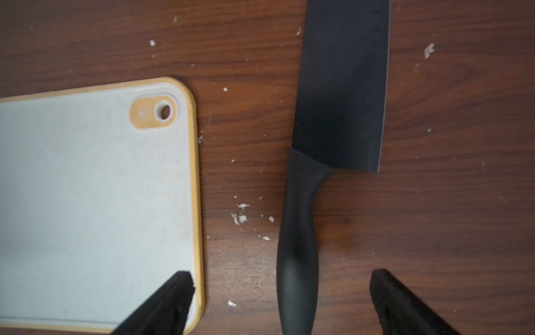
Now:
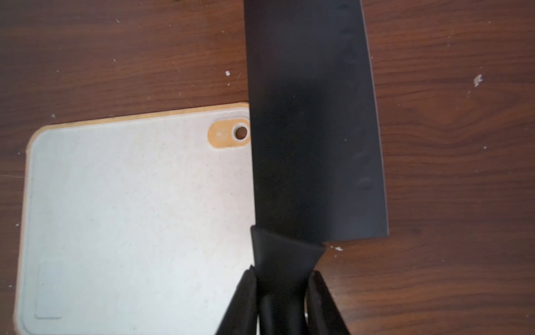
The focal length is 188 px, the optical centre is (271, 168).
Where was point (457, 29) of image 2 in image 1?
out of view
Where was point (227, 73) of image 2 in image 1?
[152, 42]
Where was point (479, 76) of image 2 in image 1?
[431, 46]
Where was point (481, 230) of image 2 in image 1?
[414, 221]
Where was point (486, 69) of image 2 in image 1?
[439, 37]
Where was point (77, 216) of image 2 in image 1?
[2, 200]
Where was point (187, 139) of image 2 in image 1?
[109, 118]
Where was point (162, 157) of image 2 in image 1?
[84, 138]
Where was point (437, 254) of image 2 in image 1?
[365, 245]
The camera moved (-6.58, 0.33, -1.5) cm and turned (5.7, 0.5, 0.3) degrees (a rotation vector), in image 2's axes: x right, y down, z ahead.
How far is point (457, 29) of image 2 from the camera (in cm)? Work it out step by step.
In image 1: out of view, so can't triangulate
Depth by eye ≈ 17.5 cm
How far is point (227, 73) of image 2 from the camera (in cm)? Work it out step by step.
In image 1: (152, 42)
Lens distortion: small, but non-square pixels can throw off triangulation
Depth by eye ≈ 19.6 cm
